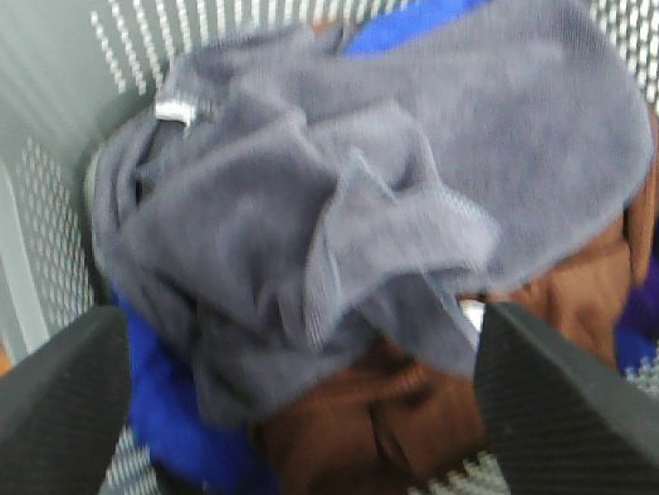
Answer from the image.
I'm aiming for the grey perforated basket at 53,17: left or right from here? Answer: Left, I think.
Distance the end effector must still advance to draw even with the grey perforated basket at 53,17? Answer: 17.0 cm.
